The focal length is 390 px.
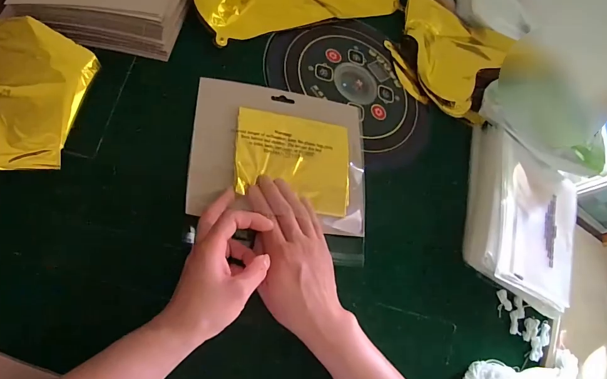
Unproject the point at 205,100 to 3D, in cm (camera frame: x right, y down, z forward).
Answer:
(-10.4, -10.0, 40.9)

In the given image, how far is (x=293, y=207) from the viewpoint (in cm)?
38.2

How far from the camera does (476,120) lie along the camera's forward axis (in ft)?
1.838

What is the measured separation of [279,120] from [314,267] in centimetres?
16.9

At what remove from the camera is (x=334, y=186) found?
1.391ft

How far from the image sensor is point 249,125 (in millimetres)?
415

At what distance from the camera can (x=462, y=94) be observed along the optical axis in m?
0.542

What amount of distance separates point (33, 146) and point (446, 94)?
532 millimetres

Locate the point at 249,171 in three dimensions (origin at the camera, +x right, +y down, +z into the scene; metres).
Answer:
(-0.055, -0.018, 0.396)

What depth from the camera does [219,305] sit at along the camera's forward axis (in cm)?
28.1

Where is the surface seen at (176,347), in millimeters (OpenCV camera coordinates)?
(-94, 120, 263)

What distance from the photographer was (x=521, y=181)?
0.505m

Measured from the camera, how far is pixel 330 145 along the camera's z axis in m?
0.437

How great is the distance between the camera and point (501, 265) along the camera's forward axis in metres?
0.450
